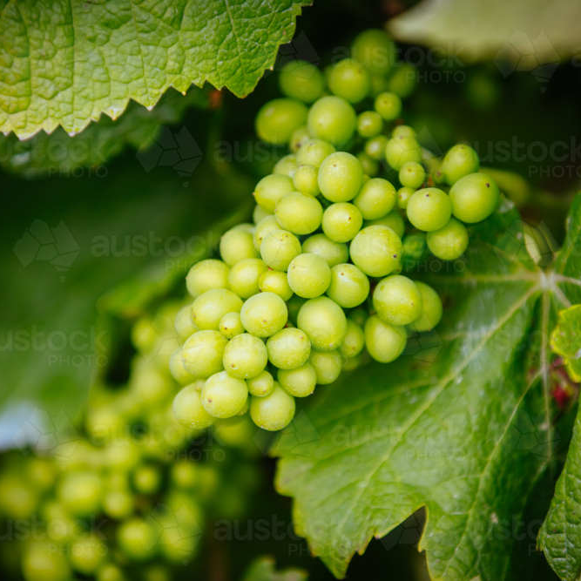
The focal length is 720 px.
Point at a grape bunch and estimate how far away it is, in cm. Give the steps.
Location: (326, 246)
Opposite edges: (200, 428), (413, 69)
Apparent span = √((413 − 200)² + (428 − 69)²) = 417 px
True span ≈ 10.3 cm
Depth = focal length × true span ÷ apparent span = 720 × 10.3 ÷ 417 = 17.8 cm
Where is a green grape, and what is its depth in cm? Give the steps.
Location: (377, 251)
Opposite edges: (354, 236), (399, 265)
Apparent span = √((399 − 354)² + (265 − 236)²) = 54 px
True span ≈ 1.3 cm
Depth = focal length × true span ÷ apparent span = 720 × 1.3 ÷ 54 = 17.3 cm
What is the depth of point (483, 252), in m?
0.20
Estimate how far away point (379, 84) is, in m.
0.20
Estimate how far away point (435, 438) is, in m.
0.19
